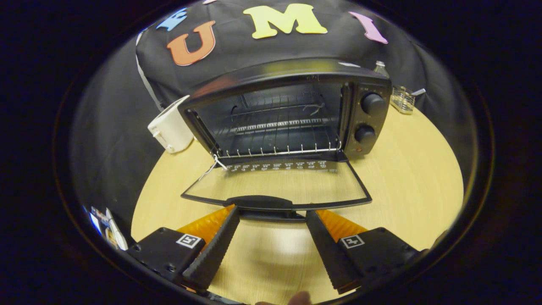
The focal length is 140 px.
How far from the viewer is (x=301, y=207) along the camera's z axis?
0.13 m

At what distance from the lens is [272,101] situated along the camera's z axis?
0.41 metres

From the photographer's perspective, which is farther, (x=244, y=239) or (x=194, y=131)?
(x=194, y=131)

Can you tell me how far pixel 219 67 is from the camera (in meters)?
0.49

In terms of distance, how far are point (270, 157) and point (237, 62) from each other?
571 mm

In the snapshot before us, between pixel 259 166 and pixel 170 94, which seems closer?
pixel 259 166

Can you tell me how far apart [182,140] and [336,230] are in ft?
1.61

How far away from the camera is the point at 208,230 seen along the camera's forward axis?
0.279ft

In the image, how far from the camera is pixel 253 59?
18.71 inches

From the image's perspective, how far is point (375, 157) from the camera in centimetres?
23.9

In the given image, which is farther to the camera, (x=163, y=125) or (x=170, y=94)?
(x=170, y=94)

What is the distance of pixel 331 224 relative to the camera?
95 mm

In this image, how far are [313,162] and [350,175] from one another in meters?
0.08

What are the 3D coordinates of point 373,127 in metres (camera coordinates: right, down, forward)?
(0.160, -0.050, 0.174)

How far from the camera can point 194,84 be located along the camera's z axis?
54.5 centimetres

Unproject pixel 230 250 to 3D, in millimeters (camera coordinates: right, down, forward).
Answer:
(-75, 188, 164)

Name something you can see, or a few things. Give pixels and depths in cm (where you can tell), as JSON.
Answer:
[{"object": "wooden table", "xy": [415, 169]}, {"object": "black toaster oven", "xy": [292, 112]}, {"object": "lowered glass door", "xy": [277, 184]}, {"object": "white toaster", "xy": [169, 125], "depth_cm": 32.4}]

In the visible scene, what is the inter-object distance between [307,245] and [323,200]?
0.301 feet
